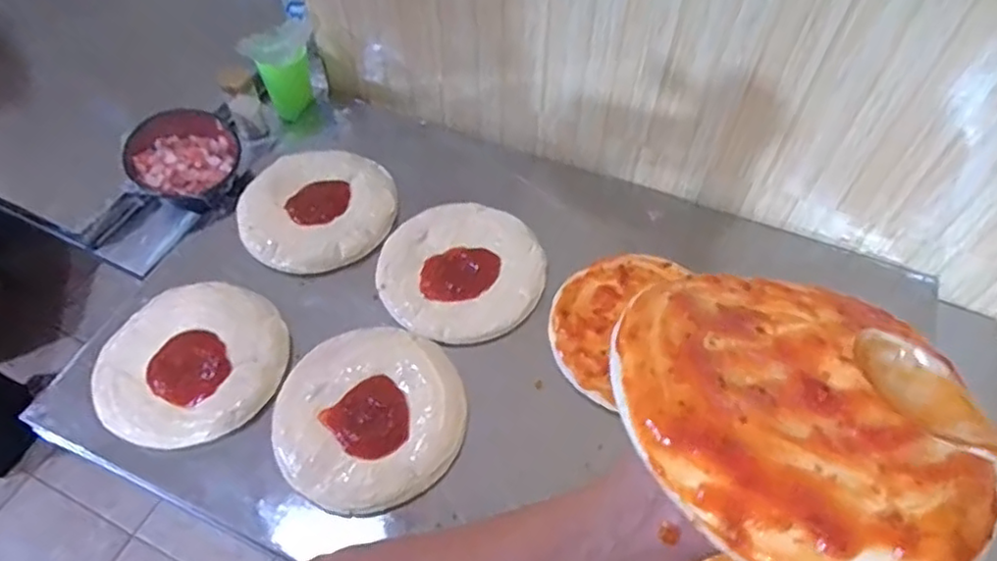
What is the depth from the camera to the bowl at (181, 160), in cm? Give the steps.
Edges: (121, 157), (241, 157)
Actual size across the line of sight ~ 16.8 cm
Apparent size = 241 - 121 = 120 px
Focal length ~ 640 px
Depth = focal length * actual size / apparent size = 640 * 16.8 / 120 = 89.6 cm
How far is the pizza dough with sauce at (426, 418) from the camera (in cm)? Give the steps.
Edges: (271, 420), (467, 420)
Actual size across the line of sight ~ 21.1 cm
Apparent size = 467 - 271 = 196 px
Depth = focal length * actual size / apparent size = 640 * 21.1 / 196 = 68.9 cm
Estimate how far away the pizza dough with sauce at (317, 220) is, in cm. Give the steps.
Edges: (236, 212), (397, 212)
Actual size across the line of sight ~ 21.4 cm
Apparent size = 397 - 236 = 161 px
Depth = focal length * actual size / apparent size = 640 * 21.4 / 161 = 85.1 cm
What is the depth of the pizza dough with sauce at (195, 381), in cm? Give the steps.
Edges: (94, 365), (287, 365)
Actual size across the line of sight ~ 21.8 cm
Apparent size = 287 - 94 = 193 px
Depth = focal length * actual size / apparent size = 640 * 21.8 / 193 = 72.3 cm
